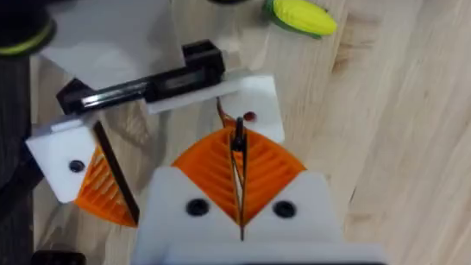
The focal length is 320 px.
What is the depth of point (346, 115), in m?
0.43
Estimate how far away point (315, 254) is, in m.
0.11
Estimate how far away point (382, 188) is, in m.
0.48
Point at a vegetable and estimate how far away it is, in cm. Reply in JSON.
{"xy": [302, 15], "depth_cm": 34.6}
